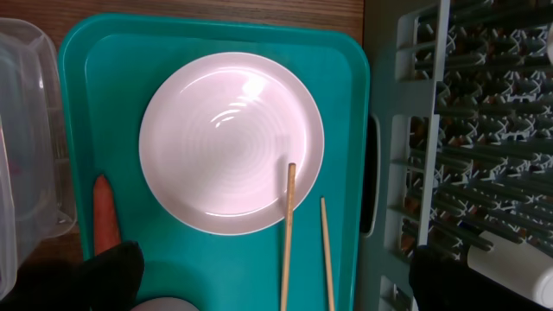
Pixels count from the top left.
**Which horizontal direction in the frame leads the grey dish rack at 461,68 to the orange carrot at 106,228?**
left

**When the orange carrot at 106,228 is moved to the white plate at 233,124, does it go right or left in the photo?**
right

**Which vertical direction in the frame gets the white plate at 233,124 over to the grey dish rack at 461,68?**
up

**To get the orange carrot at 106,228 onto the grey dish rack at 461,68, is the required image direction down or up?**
up

